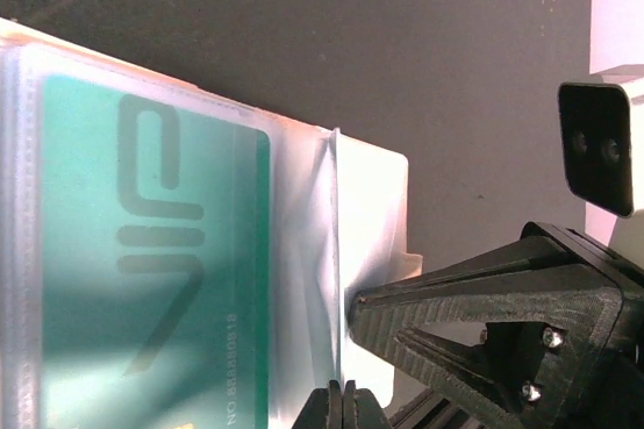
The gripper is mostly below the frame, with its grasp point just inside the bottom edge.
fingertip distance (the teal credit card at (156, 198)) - 60 millimeters
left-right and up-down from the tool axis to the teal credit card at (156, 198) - left: 39 millimeters, then up: 40 millimeters
